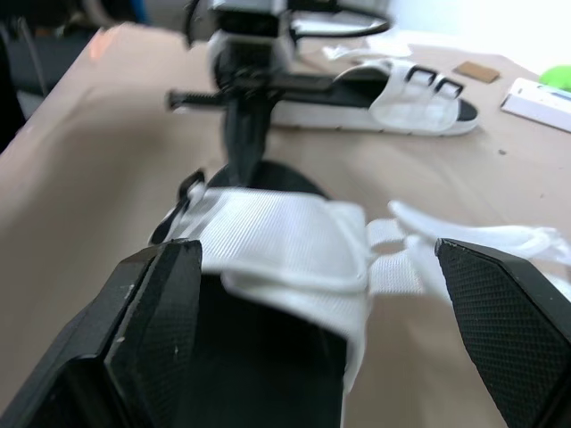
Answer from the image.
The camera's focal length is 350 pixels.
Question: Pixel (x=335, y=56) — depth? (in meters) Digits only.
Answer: 0.520

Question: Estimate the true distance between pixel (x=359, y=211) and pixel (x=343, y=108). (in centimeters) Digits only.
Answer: 17.9

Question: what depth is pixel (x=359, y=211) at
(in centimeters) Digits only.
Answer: 19.5

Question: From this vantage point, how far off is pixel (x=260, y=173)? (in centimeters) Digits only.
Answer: 23.7

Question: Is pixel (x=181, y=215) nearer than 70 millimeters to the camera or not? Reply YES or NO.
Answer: NO.

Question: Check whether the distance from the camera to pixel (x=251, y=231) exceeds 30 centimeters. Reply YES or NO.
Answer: NO.

